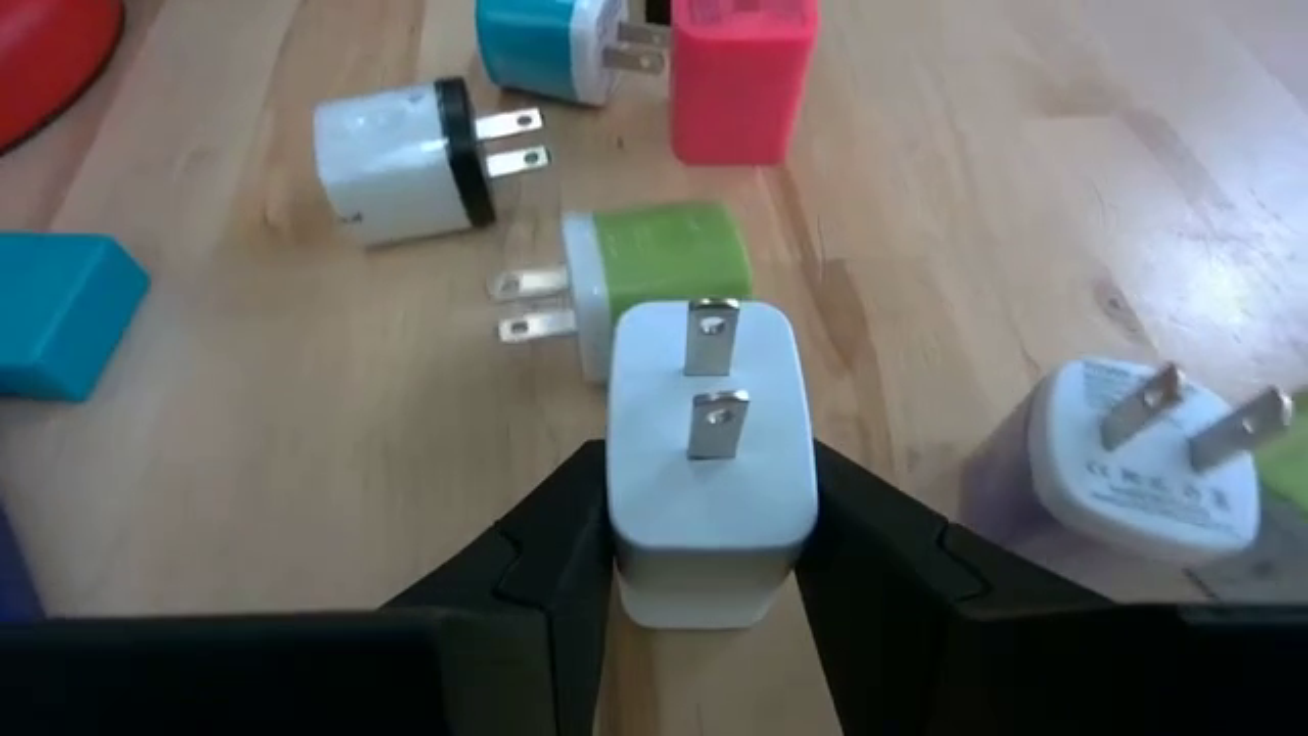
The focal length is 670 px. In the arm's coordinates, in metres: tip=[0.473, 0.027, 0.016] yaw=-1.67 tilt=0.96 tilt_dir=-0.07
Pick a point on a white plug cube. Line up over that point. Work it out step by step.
White plug cube: at (712, 461)
Going straight down, the gripper lands at: (717, 476)
Error right in the image ≈ -0.001 m
Error up in the image ≈ -0.007 m (measured parallel to the ground, though from here the point appears above the landing spot)
Image right, in the arm's axes = (cos(yaw), sin(yaw)) = (cos(-1.67), sin(-1.67)) = (-0.099, -0.995)
Image up, in the arm's axes = (-sin(yaw), cos(yaw)) = (0.995, -0.099)
Move = error right × image right + error up × image up = -0.001 × (-0.099, -0.995) + (-0.007) × (0.995, -0.099) = (-0.007, 0.002) m
New position = tip + move = (0.473, 0.027) + (-0.007, 0.002) = (0.466, 0.029) m
Length of the move = √((-0.007)² + 0.002²) = 0.007 m
Already lined up (within 0.02 m)? 0.007 < 0.02, so yes
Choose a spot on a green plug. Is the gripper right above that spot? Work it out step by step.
Green plug: at (655, 260)
Going straight down, the gripper lands at: (717, 476)
Error right in the image ≈ -0.009 m
Error up in the image ≈ 0.040 m
Image right, in the arm's axes = (cos(yaw), sin(yaw)) = (cos(-1.67), sin(-1.67)) = (-0.099, -0.995)
Image up, in the arm's axes = (-sin(yaw), cos(yaw)) = (0.995, -0.099)
Move = error right × image right + error up × image up = -0.009 × (-0.099, -0.995) + 0.040 × (0.995, -0.099) = (0.041, 0.005) m
New position = tip + move = (0.473, 0.027) + (0.041, 0.005) = (0.514, 0.032) m
Length of the move = √(0.041² + 0.005²) = 0.041 m
Lined up (within 0.02 m)? 0.041 ≥ 0.02, so no
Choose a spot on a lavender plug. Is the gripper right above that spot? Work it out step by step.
Lavender plug: at (1135, 461)
Going straight down, the gripper lands at: (717, 476)
Error right in the image ≈ 0.062 m
Error up in the image ≈ -0.003 m
Image right, in the arm's axes = (cos(yaw), sin(yaw)) = (cos(-1.67), sin(-1.67)) = (-0.099, -0.995)
Image up, in the arm's axes = (-sin(yaw), cos(yaw)) = (0.995, -0.099)
Move = error right × image right + error up × image up = 0.062 × (-0.099, -0.995) + (-0.003) × (0.995, -0.099) = (-0.009, -0.061) m
New position = tip + move = (0.473, 0.027) + (-0.009, -0.061) = (0.464, -0.034) m
Length of the move = √((-0.009)² + (-0.061)²) = 0.062 m
Lined up (within 0.02 m)? 0.062 ≥ 0.02, so no
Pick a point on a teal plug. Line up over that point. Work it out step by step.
Teal plug: at (552, 39)
Going straight down, the gripper lands at: (717, 476)
Error right in the image ≈ -0.036 m
Error up in the image ≈ 0.121 m
Image right, in the arm's axes = (cos(yaw), sin(yaw)) = (cos(-1.67), sin(-1.67)) = (-0.099, -0.995)
Image up, in the arm's axes = (-sin(yaw), cos(yaw)) = (0.995, -0.099)
Move = error right × image right + error up × image up = -0.036 × (-0.099, -0.995) + 0.121 × (0.995, -0.099) = (0.124, 0.024) m
New position = tip + move = (0.473, 0.027) + (0.124, 0.024) = (0.597, 0.051) m
Length of the move = √(0.124² + 0.024²) = 0.126 m
Already lined up (within 0.02 m)? 0.126 ≥ 0.02, so no
